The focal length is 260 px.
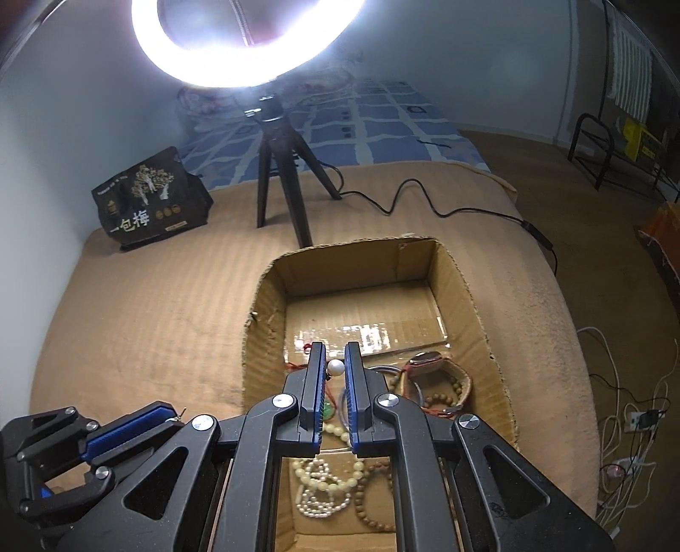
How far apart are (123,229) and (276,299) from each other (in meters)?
0.383

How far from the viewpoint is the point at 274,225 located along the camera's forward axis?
1.227 ft

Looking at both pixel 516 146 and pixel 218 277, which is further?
pixel 516 146

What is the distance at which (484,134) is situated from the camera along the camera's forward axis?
1.204 meters

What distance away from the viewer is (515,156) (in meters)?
1.035

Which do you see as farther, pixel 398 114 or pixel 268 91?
pixel 398 114

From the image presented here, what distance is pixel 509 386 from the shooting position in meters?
0.187

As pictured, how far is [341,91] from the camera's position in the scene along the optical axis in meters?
0.789

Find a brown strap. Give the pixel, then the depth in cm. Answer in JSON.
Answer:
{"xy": [429, 365], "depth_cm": 19.3}

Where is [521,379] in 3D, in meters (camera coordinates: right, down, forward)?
(0.176, 0.092, 0.188)

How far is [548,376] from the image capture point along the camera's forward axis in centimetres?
18.2

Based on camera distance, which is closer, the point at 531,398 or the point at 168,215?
the point at 531,398

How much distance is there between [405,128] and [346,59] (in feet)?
1.398

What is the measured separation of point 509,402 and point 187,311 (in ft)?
1.151

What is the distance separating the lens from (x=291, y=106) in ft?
2.710

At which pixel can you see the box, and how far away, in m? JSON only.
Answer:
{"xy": [462, 318], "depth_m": 0.198}

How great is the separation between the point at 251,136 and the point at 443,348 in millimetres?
771

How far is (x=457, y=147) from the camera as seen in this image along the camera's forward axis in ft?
1.575

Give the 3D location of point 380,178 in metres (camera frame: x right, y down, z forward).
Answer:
(0.076, -0.172, 0.406)
